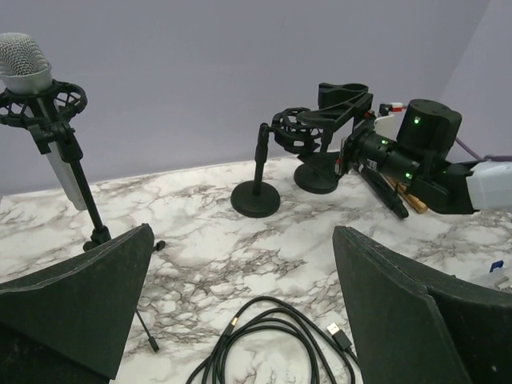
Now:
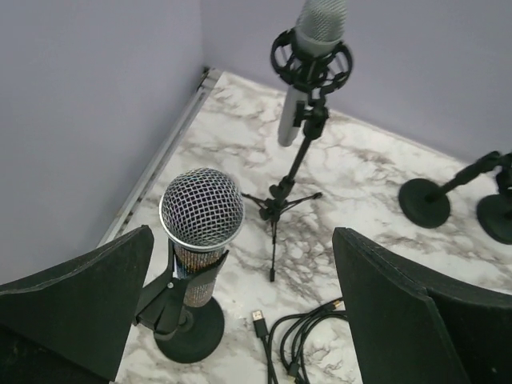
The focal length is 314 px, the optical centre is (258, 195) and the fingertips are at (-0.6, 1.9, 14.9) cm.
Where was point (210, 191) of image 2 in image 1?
out of view
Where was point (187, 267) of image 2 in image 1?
out of view
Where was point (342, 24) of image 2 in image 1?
[39, 54]
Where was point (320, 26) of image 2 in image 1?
[15, 60]
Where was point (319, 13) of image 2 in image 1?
[5, 47]
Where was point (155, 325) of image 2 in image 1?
out of view
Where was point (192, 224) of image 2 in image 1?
out of view
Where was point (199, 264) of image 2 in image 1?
out of view
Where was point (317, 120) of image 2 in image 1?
[62, 137]
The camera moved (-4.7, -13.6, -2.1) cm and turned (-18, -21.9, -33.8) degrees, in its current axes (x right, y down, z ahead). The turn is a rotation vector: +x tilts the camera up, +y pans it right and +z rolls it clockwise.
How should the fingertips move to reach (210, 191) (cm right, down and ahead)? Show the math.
Same point in image 1: out of view, so can't triangulate
Depth ≈ 18.0 cm
Right of the camera = (x - centre x) × depth / focal length = (210 - 258) × 18.0 / 314 = -2.8 cm
Down from the camera = (y - centre y) × depth / focal length = (191 - 195) × 18.0 / 314 = -0.2 cm
Offset = (right, down, depth) - fingertips = (-2.8, -0.2, 18.0) - (-0.6, 1.9, 14.9) = (-2.2, -2.1, 3.1) cm
If I closed now, would that point be between the fingertips? no
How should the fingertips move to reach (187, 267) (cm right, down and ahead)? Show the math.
Same point in image 1: out of view, so can't triangulate
Depth ≈ 22.3 cm
Right of the camera = (x - centre x) × depth / focal length = (187 - 258) × 22.3 / 314 = -5.0 cm
Down from the camera = (y - centre y) × depth / focal length = (267 - 195) × 22.3 / 314 = 5.1 cm
Offset = (right, down, depth) - fingertips = (-5.0, 5.1, 22.3) - (-0.6, 1.9, 14.9) = (-4.4, 3.2, 7.4) cm
If I closed now, would that point be between the fingertips? no
